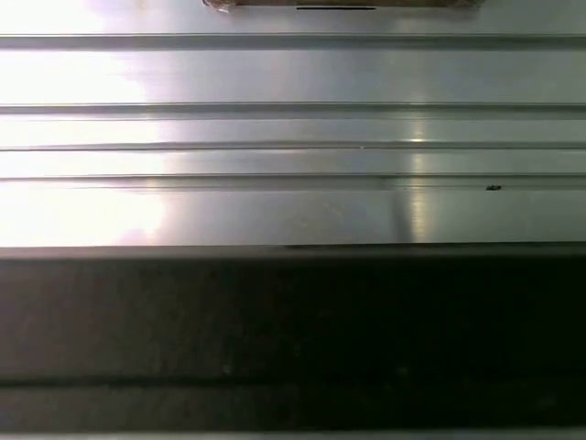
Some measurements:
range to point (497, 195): 22 centimeters
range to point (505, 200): 23 centimeters
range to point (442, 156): 21 centimeters
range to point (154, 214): 22 centimeters
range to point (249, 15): 20 centimeters
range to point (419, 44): 20 centimeters
